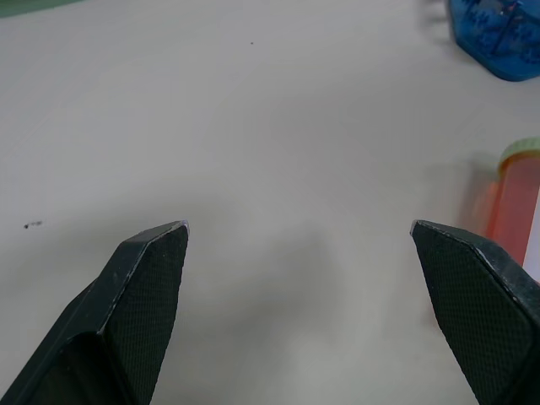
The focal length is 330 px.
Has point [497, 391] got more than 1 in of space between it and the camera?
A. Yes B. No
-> A. Yes
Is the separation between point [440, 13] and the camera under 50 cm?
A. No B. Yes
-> B. Yes
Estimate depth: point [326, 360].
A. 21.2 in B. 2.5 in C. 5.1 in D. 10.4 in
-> C. 5.1 in
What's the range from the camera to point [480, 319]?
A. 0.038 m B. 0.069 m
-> B. 0.069 m
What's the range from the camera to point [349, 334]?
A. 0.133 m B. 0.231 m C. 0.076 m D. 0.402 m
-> A. 0.133 m
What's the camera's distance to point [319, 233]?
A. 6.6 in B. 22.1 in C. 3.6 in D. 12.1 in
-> A. 6.6 in
